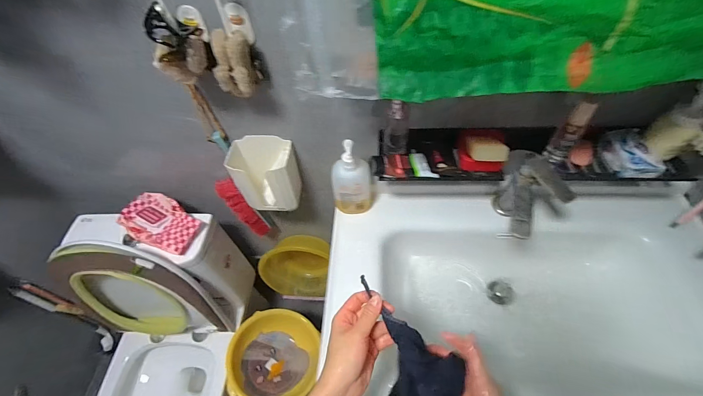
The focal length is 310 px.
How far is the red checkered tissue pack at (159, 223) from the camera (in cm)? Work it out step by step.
Endpoints: (128, 203), (189, 246)
True size ~ 19.3 cm
Size in the image = sqrt((189 - 128)**2 + (246 - 203)**2) = 75 px
Depth = focal length * true size / size in the image = 310 * 19.3 / 75 = 79.8 cm
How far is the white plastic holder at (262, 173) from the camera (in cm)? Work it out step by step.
Endpoints: (223, 165), (298, 165)
True size ~ 17.8 cm
Size in the image = 298 - 223 = 75 px
Depth = focal length * true size / size in the image = 310 * 17.8 / 75 = 73.6 cm
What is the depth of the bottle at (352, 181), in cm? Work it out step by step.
Endpoints: (347, 139), (357, 214)
True size ~ 17.0 cm
Size in the image = sqrt((357 - 347)**2 + (214 - 139)**2) = 76 px
Depth = focal length * true size / size in the image = 310 * 17.0 / 76 = 69.3 cm
